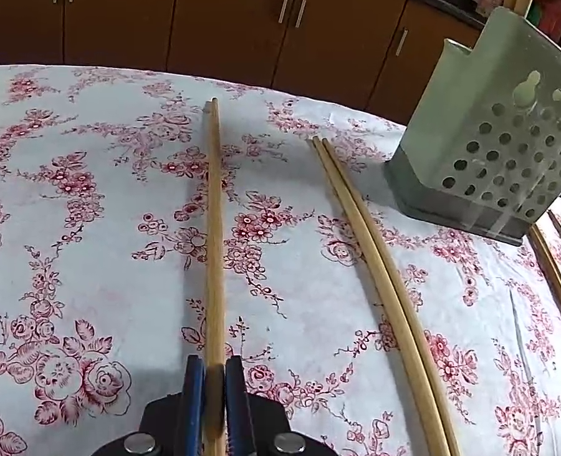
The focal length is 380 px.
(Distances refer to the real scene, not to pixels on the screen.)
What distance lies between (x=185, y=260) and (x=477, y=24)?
1522mm

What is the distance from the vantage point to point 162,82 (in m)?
0.261

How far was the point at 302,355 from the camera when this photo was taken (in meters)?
0.139

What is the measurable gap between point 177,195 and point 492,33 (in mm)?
183

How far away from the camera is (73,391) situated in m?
0.101

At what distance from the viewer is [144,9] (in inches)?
41.28

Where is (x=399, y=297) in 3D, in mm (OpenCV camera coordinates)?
(57, 31, 173)

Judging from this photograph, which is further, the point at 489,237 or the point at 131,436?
the point at 489,237

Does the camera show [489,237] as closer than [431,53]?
Yes

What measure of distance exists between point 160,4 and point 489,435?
51.43 inches

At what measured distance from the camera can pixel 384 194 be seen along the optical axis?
24.1 centimetres

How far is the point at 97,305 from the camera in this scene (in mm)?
127

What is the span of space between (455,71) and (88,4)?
1244 mm

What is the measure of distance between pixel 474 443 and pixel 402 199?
0.152m

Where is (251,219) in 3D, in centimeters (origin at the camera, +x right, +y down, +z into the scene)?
(-1.4, -0.4, 18.4)

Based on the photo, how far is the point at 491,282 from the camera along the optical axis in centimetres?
21.5

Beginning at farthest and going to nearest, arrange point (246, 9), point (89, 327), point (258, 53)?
point (258, 53), point (246, 9), point (89, 327)

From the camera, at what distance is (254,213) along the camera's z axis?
0.188 metres

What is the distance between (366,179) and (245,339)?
0.149 m

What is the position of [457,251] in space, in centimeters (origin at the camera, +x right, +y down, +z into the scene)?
(11.3, 1.2, 22.6)

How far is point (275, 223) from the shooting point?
0.188 m

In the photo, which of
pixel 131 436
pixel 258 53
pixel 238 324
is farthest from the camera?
pixel 258 53

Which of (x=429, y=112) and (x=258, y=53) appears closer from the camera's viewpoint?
(x=429, y=112)
